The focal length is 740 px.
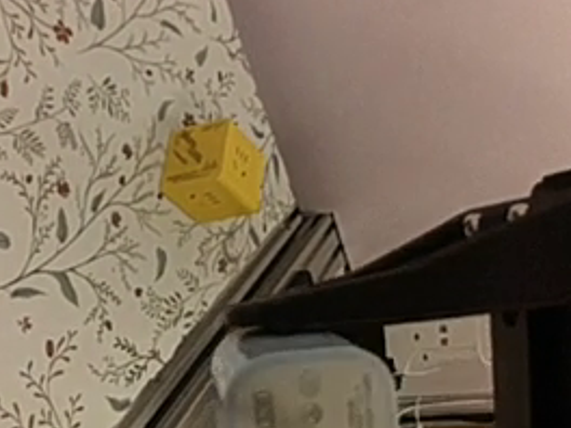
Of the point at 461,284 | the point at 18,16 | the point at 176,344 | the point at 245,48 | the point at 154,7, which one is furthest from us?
the point at 245,48

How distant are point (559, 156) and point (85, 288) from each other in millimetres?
516

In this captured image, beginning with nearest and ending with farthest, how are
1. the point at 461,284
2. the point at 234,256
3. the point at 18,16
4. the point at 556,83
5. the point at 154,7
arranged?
the point at 461,284 < the point at 18,16 < the point at 154,7 < the point at 234,256 < the point at 556,83

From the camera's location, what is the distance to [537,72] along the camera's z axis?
0.723 meters

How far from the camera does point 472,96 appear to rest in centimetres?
75.9

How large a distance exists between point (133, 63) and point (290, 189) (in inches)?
10.84

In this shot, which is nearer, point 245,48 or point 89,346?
point 89,346

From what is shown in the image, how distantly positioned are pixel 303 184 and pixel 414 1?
0.845 ft

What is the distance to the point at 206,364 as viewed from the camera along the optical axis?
0.602 metres

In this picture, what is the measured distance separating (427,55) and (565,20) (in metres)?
0.150

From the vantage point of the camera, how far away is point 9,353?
1.368 ft

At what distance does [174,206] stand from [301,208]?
311mm

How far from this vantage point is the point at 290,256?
788 mm

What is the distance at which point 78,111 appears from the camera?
51.0 centimetres

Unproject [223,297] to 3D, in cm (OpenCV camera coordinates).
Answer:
(-5.5, 7.5, 65.7)

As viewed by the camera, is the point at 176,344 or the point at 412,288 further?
the point at 176,344

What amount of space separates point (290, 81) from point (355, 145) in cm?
10.4

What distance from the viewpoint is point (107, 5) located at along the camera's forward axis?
0.556 meters

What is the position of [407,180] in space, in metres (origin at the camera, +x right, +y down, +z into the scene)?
(0.138, -0.038, 0.829)

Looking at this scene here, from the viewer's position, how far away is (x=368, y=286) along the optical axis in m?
0.130

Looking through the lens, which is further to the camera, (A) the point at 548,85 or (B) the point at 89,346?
(A) the point at 548,85

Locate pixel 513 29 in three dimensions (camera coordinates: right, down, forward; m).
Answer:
(0.231, -0.190, 0.713)

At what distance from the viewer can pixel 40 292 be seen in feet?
1.471
